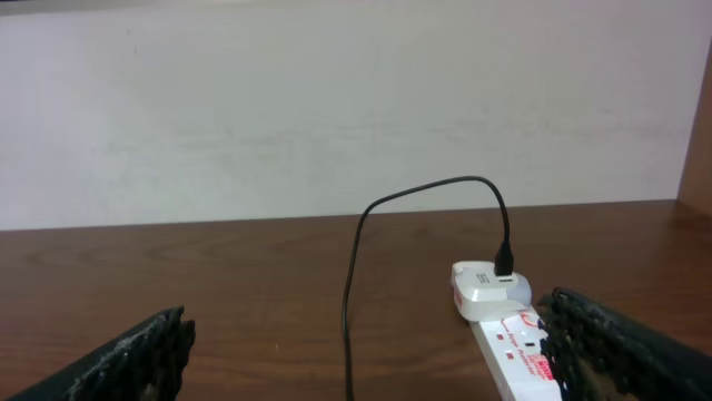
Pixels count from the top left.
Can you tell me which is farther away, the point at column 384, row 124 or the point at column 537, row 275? the point at column 384, row 124
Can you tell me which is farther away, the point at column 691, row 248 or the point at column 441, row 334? the point at column 691, row 248
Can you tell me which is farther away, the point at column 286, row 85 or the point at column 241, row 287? the point at column 286, row 85
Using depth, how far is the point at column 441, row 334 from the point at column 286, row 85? 0.417 m
